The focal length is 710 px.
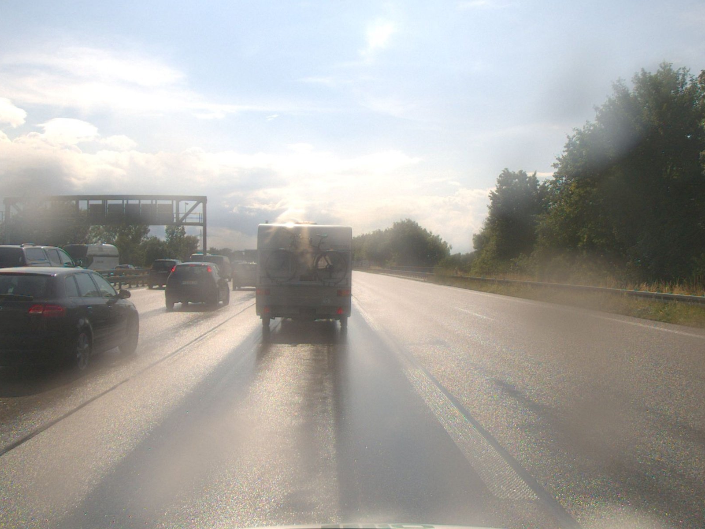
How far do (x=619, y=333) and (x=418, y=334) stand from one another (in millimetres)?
4654

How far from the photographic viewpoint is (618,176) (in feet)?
100

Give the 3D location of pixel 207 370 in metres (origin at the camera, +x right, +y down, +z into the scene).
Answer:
(-2.08, 1.45, 10.19)

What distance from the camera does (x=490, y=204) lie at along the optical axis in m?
56.2

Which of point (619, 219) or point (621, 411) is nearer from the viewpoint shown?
point (621, 411)

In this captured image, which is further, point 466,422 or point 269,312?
point 269,312

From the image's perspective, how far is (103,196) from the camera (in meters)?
73.0

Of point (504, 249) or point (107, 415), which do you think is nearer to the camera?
point (107, 415)

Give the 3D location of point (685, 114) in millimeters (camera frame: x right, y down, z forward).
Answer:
(14323, -6151, 30806)

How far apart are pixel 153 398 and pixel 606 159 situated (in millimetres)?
28570

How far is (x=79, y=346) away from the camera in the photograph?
30.5 ft

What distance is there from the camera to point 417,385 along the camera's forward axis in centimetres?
897

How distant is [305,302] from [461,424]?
357 inches

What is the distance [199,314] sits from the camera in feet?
67.7

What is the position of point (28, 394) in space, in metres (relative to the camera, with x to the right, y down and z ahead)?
(-3.80, 1.46, 8.30)

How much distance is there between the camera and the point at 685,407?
305 inches

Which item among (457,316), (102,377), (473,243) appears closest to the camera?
(102,377)

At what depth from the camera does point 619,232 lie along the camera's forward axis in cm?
3468

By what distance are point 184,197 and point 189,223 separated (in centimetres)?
264

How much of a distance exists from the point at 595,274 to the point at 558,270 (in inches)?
191

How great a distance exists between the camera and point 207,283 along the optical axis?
74.3 feet

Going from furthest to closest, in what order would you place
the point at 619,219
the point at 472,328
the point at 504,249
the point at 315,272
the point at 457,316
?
the point at 504,249
the point at 619,219
the point at 457,316
the point at 472,328
the point at 315,272

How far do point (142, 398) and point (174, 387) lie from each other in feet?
2.59
